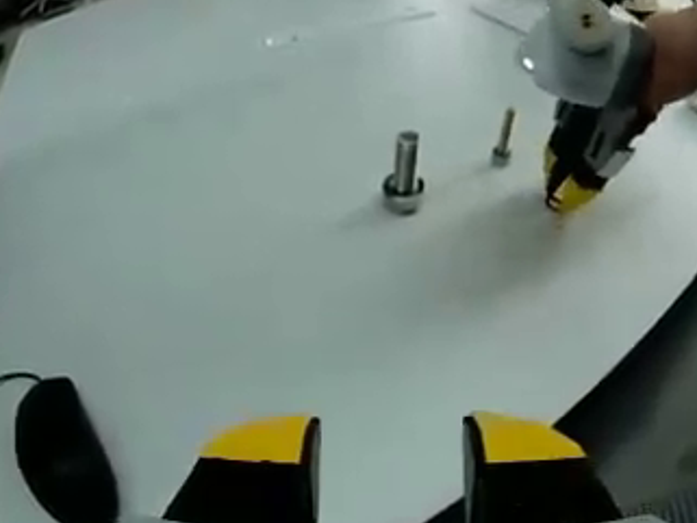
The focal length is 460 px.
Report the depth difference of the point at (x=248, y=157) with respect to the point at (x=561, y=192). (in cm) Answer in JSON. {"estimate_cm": 7.7}
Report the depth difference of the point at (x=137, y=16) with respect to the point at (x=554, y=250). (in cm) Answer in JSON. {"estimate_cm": 40.8}
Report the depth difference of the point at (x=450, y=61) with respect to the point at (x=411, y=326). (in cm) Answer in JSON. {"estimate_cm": 25.7}
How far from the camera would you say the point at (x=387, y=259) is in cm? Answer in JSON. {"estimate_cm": 35.2}
